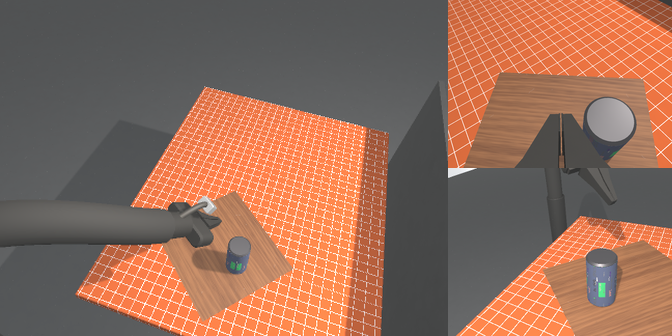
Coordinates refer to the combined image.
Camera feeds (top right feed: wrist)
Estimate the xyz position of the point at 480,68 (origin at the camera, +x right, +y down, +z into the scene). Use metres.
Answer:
(-0.208, -0.039, 0.439)

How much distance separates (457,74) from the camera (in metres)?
0.434

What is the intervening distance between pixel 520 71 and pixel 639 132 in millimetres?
297

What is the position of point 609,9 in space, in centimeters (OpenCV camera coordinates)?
(15.6, -23.4, 52.7)

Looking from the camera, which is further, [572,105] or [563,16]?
[563,16]

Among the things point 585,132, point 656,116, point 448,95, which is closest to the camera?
point 585,132

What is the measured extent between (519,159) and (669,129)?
28.8 cm

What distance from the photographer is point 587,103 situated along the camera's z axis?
36.0cm

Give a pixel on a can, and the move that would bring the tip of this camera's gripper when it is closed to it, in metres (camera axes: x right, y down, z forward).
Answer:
(608,125), offset (0.060, 0.023, 0.087)

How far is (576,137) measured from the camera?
86mm

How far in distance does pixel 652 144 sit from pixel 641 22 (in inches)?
13.45

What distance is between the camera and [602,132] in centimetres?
20.4

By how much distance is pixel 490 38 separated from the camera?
0.502 m

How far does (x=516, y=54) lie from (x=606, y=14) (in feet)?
0.985

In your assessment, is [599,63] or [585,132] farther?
[599,63]

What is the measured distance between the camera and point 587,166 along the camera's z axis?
0.063 meters

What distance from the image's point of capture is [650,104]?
346 millimetres

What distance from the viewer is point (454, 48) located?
49.2 cm
